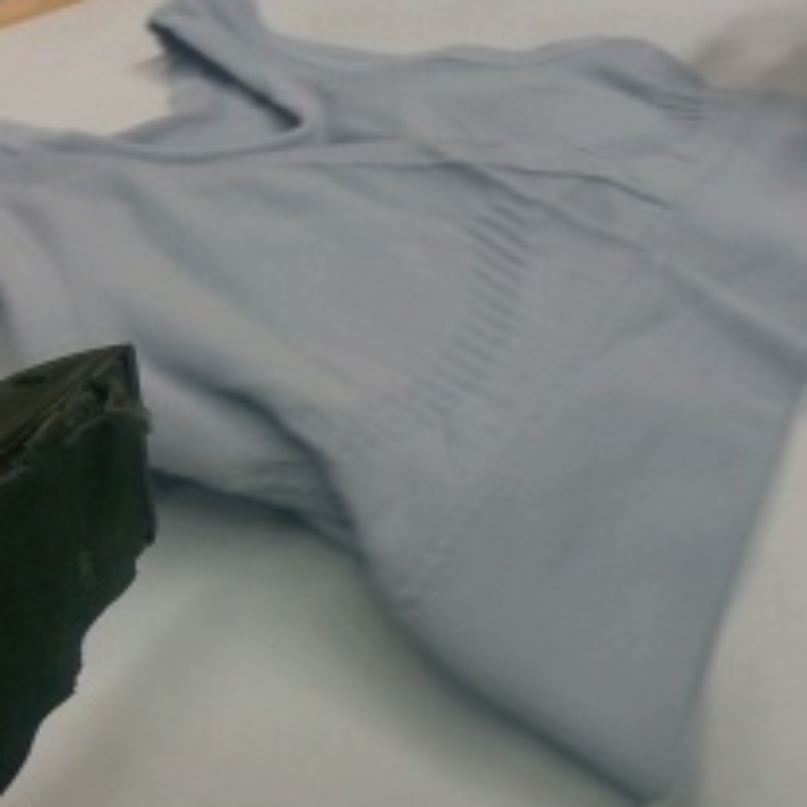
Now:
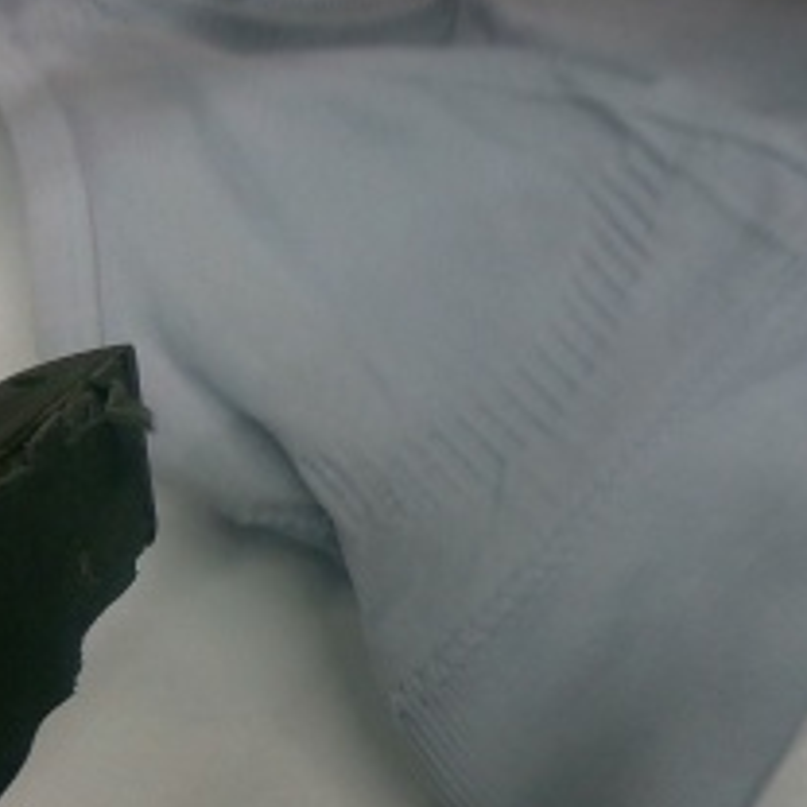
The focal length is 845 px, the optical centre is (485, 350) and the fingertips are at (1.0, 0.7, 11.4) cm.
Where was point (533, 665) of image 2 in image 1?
[509, 548]
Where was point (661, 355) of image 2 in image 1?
[553, 327]
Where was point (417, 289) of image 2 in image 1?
[347, 307]
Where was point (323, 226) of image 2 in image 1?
[259, 272]
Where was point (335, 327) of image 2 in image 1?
[286, 338]
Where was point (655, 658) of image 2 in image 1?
[605, 539]
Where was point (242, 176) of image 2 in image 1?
[181, 242]
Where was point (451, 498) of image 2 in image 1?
[413, 437]
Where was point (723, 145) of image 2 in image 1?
[565, 180]
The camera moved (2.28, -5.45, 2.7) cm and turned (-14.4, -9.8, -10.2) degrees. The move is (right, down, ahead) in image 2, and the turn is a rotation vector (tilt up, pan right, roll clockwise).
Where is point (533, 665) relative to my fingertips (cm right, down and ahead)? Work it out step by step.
Match in image 1: (509, 548)
Lens distortion: small
Without the rotation = (509, 548) rotated by (14.4, 9.8, 10.2) degrees = (637, 348)
Disparity in y = 348 - 665 = -317 px
Pixels from centre = 348 - 350 = -2 px
Depth = (focal length × move down - pixels from centre × move ahead) / disparity = (845 × (-5.45) - (-2) × 2.7) / (-317) = (-4605.25 - (-5.4)) / (-317) = -4599.85 / (-317) = 14.5 cm
Right of the camera = (x - centre x) × depth / focal length = (533 - 485) × 14.5 / 845 = 0.8 cm
Down from the camera = (y - centre y) × depth / focal length = (665 - 350) × 14.5 / 845 = 5.4 cm
Offset = (right, down, depth) - fingertips = (0.8, 5.4, 14.5) - (1.0, 0.7, 11.4) = (-0.2, 4.7, 3.1) cm
Between the fingers? no
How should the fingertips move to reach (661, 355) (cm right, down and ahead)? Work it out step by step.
Match in image 1: (553, 327)
Lens distortion: small
Without the rotation = (553, 327) rotated by (14.4, 9.8, 10.2) degrees = (731, 132)
Disparity in y = 132 - 355 = -223 px
Pixels from centre = 132 - 350 = -218 px
Depth = (focal length × move down - pixels from centre × move ahead) / disparity = (845 × (-5.45) - (-218) × 2.7) / (-223) = (-4605.25 - (-588.6)) / (-223) = -4016.65 / (-223) = 18.0 cm
Right of the camera = (x - centre x) × depth / focal length = (661 - 485) × 18.0 / 845 = 3.7 cm
Down from the camera = (y - centre y) × depth / focal length = (355 - 350) × 18.0 / 845 = 0.1 cm
Offset = (right, down, depth) - fingertips = (3.7, 0.1, 18.0) - (1.0, 0.7, 11.4) = (2.7, -0.6, 6.6) cm
Between the fingers? no
